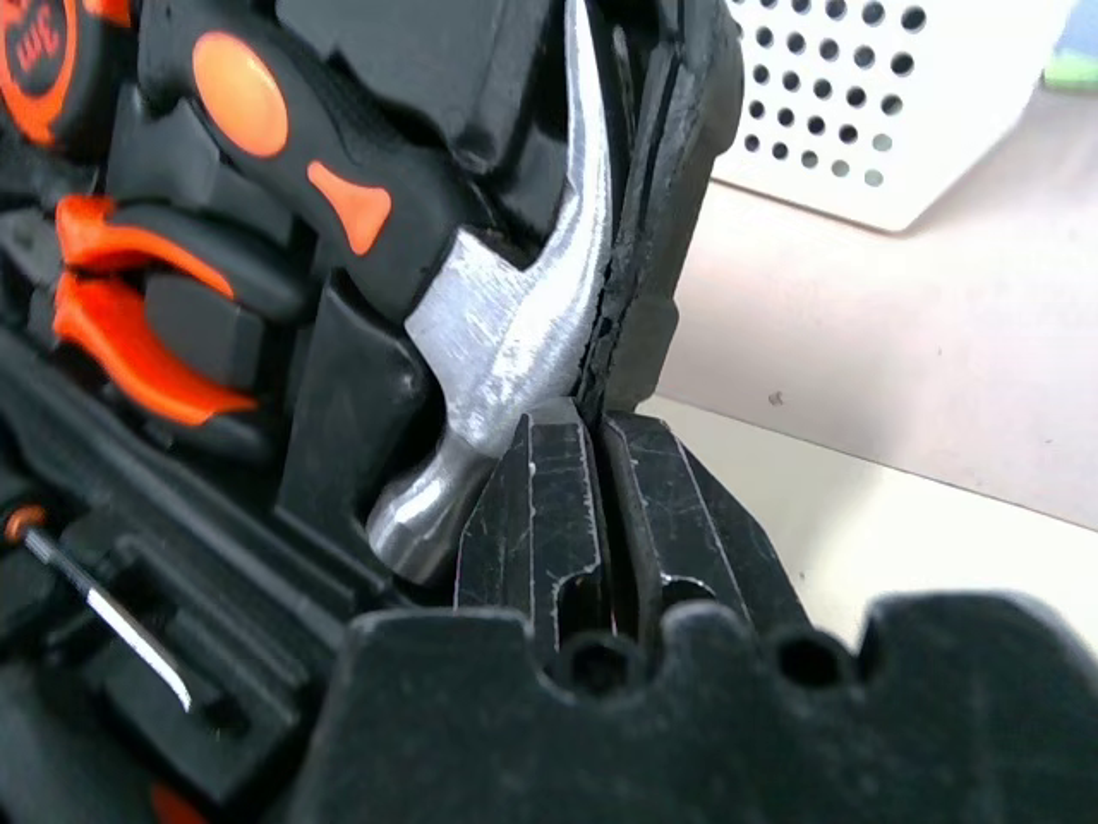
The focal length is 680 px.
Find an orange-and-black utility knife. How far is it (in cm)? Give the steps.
Location: (386, 198)
Opposite edges: (255, 181), (346, 82)
Size in pixels = √((346 - 255)² + (181 - 82)²) = 134 px
Real size ≈ 2.7 cm
Distance from the camera = focal length · real size / size in pixels = 680 · 2.7 / 134 = 13.7 cm
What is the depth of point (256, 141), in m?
0.132
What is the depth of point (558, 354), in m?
0.114
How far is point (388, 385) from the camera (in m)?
0.136
